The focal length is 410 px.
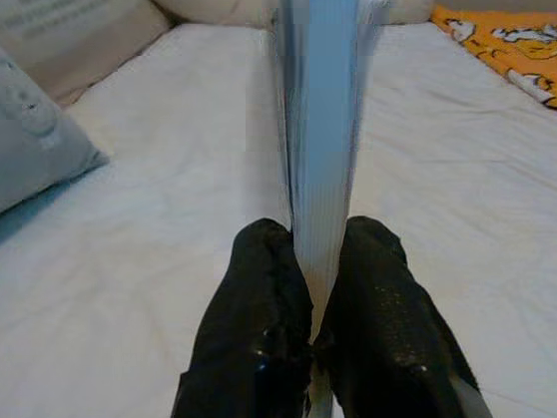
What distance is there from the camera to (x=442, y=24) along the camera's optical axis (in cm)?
103.4

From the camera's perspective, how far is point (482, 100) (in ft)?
2.222

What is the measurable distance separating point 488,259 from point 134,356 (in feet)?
1.037

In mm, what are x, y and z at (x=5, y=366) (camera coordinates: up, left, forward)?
(-110, 190, 287)

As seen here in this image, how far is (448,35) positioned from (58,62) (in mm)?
858

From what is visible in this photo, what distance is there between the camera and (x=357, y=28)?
0.068m

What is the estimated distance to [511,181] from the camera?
48.5 centimetres

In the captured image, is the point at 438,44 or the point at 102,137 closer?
the point at 102,137

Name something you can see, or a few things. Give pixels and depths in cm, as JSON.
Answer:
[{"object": "thin book", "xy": [319, 140], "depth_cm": 7.0}]

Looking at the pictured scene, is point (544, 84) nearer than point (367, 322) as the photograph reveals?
No

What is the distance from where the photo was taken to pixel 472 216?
0.430 metres

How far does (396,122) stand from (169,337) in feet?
1.512

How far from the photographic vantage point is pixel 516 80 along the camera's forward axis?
0.734m

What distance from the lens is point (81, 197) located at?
0.445 metres

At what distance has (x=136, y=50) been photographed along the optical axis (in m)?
0.867

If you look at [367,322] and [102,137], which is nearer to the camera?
[367,322]

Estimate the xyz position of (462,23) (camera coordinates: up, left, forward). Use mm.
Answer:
(467, -463, 1008)

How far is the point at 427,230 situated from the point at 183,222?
24.7 cm
